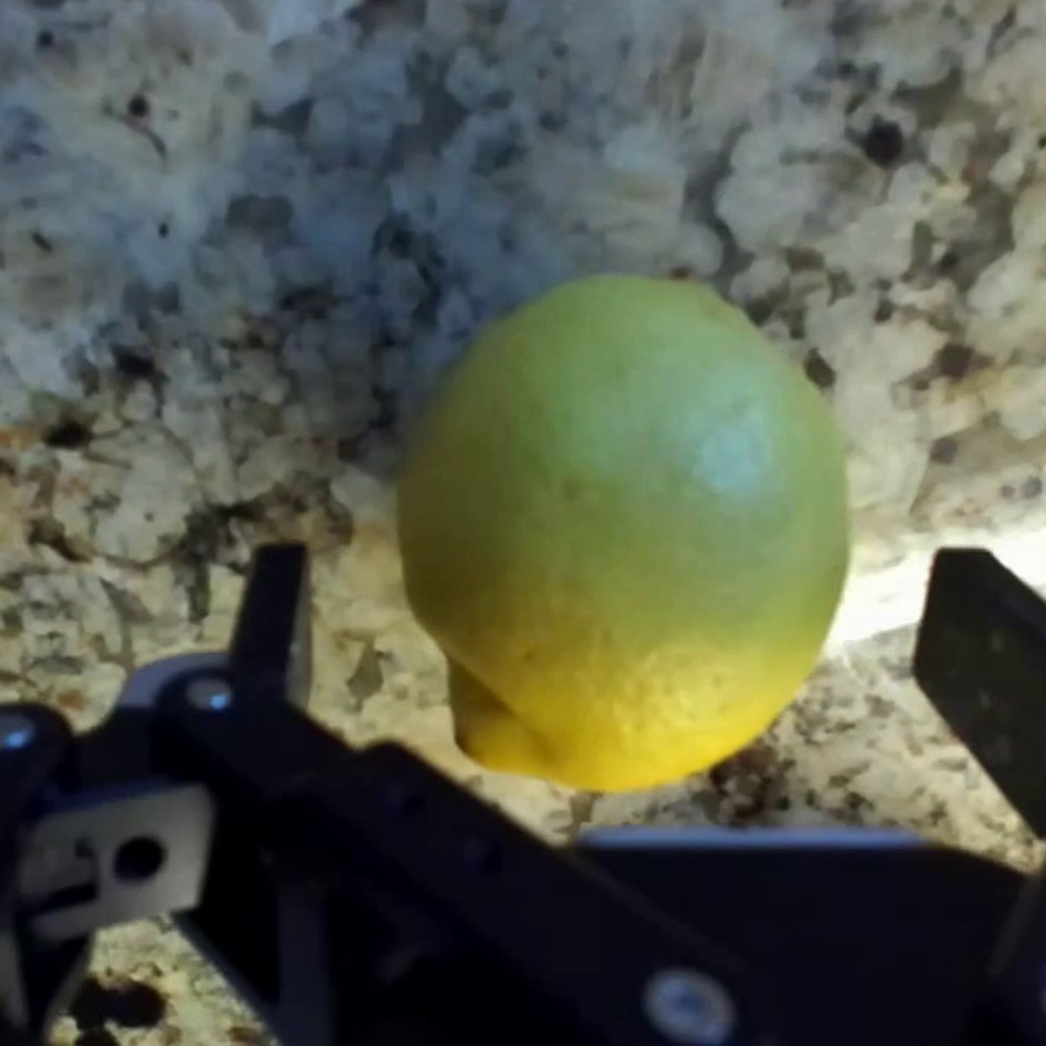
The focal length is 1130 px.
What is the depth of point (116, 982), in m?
0.24
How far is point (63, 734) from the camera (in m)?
0.11
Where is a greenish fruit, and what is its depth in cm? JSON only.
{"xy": [626, 514], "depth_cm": 13.0}
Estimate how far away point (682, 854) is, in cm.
9.6
